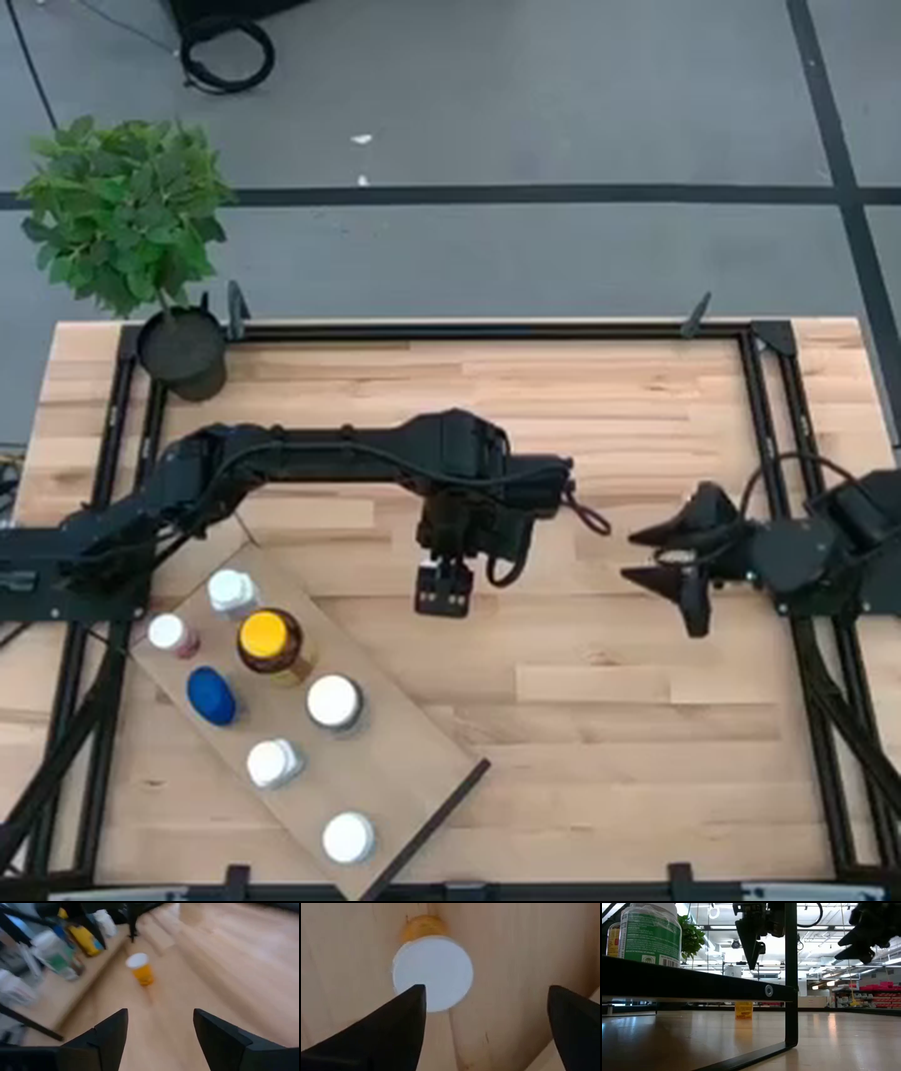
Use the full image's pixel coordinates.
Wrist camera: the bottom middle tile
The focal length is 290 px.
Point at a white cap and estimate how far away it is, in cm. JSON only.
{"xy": [431, 970], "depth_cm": 15.8}
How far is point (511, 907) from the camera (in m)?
0.23
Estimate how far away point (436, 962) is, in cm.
15.7
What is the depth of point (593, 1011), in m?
0.08
